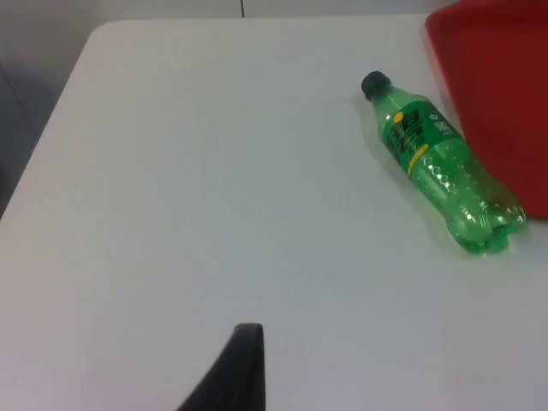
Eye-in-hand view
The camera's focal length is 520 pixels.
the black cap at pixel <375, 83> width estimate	2.9 centimeters
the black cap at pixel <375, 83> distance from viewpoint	57.8 centimeters
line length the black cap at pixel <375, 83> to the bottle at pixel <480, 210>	20.0 centimeters
